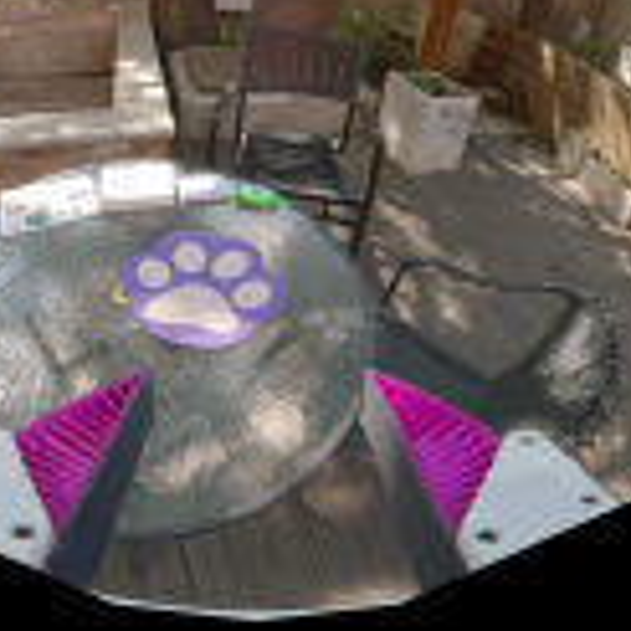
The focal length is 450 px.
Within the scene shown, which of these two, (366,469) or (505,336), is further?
(505,336)

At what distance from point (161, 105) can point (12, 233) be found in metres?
1.228

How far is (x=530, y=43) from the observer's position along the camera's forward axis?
10.578 ft

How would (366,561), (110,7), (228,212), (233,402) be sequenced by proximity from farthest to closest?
(110,7)
(366,561)
(228,212)
(233,402)

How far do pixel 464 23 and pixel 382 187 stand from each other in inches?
99.27

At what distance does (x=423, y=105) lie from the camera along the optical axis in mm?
2265

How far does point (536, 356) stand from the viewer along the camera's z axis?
100.0 centimetres

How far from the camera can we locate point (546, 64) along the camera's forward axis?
3166 mm

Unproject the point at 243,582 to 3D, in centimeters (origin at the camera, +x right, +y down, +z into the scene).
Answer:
(-16.1, 75.2, 105.7)

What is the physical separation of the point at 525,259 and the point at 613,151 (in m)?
1.704

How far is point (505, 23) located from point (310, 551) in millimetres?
4638

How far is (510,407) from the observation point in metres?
0.980

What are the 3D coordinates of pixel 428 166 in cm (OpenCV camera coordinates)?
(72.2, -88.9, 262.6)

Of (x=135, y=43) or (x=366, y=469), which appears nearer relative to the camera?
(x=366, y=469)

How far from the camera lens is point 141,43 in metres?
2.198

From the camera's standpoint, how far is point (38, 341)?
58.1cm

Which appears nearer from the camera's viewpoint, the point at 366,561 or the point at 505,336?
the point at 366,561

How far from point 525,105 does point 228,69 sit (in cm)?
280.3

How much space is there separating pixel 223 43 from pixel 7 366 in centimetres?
347.4

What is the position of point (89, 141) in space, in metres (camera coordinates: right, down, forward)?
(-0.853, -0.634, 1.451)

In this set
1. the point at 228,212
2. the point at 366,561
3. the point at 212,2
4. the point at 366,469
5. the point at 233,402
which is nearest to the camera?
the point at 233,402

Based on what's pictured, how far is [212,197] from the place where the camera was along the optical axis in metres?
0.880

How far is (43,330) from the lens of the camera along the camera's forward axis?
0.593 metres
